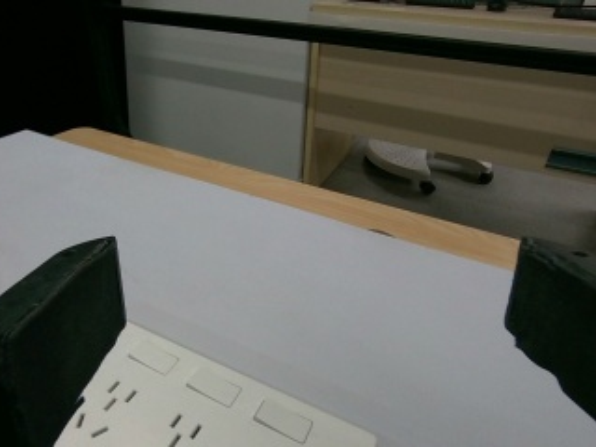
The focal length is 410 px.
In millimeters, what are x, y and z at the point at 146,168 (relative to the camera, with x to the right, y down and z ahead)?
(-196, -71, 510)

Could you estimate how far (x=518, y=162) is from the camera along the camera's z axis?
1.317 m

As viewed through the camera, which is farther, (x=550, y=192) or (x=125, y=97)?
(x=550, y=192)

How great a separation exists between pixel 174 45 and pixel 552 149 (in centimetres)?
137.4

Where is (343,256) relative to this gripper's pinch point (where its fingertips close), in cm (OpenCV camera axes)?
(3.9, 2.2, 26.9)

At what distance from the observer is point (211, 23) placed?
3.679 ft

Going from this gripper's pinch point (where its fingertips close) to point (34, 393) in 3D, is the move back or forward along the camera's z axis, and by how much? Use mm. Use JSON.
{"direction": "back", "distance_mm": 52}

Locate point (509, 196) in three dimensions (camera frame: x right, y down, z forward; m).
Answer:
(0.934, -0.120, 1.841)

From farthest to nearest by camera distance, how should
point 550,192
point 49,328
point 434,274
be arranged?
point 550,192, point 434,274, point 49,328

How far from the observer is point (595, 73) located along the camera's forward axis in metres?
0.846

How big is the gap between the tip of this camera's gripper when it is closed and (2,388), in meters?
0.075

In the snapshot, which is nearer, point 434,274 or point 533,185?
point 434,274

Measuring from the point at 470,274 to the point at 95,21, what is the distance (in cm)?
109.4

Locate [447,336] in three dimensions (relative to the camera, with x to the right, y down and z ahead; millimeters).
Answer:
(112, 84, 308)

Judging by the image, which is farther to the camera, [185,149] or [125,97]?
[185,149]

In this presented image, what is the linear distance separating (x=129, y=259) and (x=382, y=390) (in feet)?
0.782

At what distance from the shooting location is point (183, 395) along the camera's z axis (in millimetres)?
222

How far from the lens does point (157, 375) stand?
23.1 cm

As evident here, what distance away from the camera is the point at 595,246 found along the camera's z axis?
1559 mm

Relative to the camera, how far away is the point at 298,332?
0.300m

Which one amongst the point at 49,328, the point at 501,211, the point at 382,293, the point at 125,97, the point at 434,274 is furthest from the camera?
the point at 501,211

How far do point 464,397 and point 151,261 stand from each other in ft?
0.873

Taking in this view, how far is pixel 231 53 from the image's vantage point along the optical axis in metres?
1.480

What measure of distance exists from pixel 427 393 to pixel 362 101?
1283 mm

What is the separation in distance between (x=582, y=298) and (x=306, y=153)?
4.995 ft

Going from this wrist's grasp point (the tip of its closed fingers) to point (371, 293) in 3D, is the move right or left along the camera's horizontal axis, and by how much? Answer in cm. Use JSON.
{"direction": "right", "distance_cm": 5.8}

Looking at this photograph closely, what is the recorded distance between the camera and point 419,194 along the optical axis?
1.806 metres
